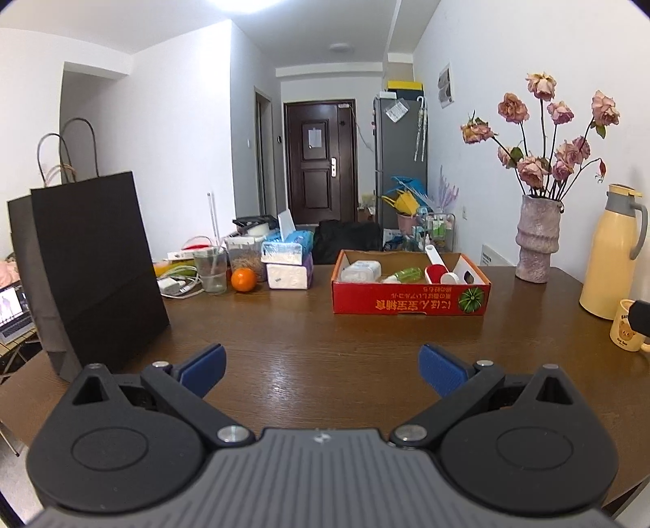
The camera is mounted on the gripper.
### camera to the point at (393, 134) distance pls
2.96 metres

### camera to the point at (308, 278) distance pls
0.75 metres

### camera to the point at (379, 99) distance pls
2.83 metres

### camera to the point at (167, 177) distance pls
2.84 metres

